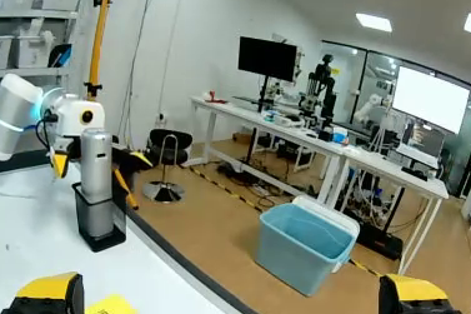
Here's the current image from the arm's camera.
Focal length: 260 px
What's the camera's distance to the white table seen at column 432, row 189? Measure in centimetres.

Approx. 131.0 centimetres.

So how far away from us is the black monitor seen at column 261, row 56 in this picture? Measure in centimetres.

Approx. 242.2 centimetres.

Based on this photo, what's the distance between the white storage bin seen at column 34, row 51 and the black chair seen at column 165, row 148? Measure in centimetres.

Approx. 122.4 centimetres.

